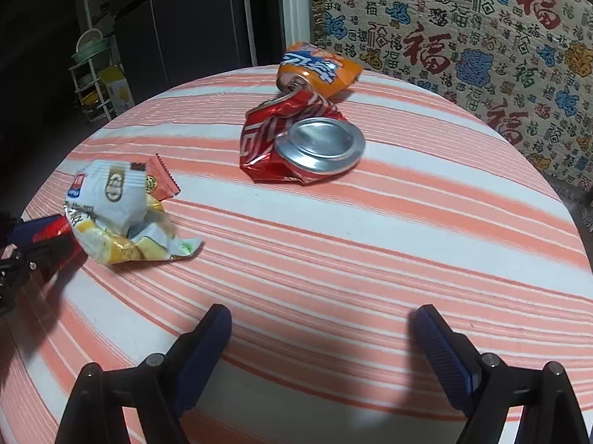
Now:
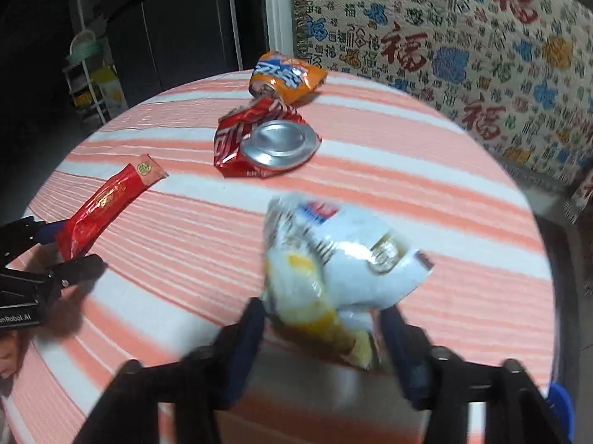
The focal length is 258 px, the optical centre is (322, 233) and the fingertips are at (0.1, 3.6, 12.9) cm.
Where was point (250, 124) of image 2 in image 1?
[285, 120]
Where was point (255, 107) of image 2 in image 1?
[292, 99]
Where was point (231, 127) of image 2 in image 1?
[262, 122]
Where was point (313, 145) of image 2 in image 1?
[362, 148]
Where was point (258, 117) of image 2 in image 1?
[294, 112]
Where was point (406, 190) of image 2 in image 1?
[462, 202]
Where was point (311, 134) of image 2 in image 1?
[359, 135]
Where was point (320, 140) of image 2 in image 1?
[365, 142]
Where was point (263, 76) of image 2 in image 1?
[294, 67]
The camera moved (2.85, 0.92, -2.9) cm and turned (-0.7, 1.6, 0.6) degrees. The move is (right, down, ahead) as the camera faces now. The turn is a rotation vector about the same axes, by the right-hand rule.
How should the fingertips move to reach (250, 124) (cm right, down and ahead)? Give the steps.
Same point in image 1: (285, 120)
Lens distortion: too large to triangulate
Depth: about 20.3 cm
Right of the camera: about -6.2 cm
Down from the camera: about -9.4 cm
From the fingertips = (right, down, depth) - fingertips = (-6.2, -9.4, 20.3) - (0.1, 3.6, 12.9) = (-6.3, -13.0, 7.4) cm
Is that point where the fingertips would close? no
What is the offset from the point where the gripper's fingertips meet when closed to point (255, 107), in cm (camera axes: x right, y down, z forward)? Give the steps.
Same point in image 1: (292, 99)
Lens distortion: too large to triangulate
Depth: about 20.2 cm
Right of the camera: about -5.9 cm
Down from the camera: about -11.0 cm
From the fingertips = (right, down, depth) - fingertips = (-5.9, -11.0, 20.2) - (0.1, 3.6, 12.9) = (-6.0, -14.6, 7.3) cm
Is that point where the fingertips would close? no
